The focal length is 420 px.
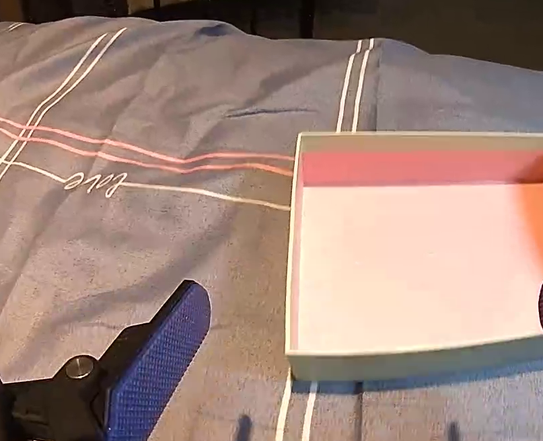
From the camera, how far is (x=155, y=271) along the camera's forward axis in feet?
0.868

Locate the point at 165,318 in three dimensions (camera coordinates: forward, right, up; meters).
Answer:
(0.099, -0.027, -0.024)

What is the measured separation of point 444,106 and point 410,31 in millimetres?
1364

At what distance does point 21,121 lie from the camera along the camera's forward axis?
1.194 feet

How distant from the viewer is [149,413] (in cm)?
8.4

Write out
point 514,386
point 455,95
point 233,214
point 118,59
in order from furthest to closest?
point 118,59, point 455,95, point 233,214, point 514,386

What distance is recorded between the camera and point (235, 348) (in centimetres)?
23.2

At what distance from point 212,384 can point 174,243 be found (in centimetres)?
10.1

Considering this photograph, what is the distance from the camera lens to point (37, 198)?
307 millimetres

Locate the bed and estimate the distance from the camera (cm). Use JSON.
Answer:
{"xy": [105, 180], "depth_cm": 32.0}

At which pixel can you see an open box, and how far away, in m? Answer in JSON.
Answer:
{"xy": [442, 259], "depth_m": 0.255}

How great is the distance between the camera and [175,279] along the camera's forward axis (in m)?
0.260

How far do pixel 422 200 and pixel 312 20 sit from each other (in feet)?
2.395

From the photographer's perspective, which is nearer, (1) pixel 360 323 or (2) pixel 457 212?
(1) pixel 360 323

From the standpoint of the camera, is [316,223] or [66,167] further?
[66,167]

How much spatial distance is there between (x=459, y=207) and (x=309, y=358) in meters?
0.169

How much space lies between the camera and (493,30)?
1.493 metres

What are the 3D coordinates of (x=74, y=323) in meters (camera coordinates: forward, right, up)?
(0.237, -0.128, -0.068)

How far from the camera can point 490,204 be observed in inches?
10.80
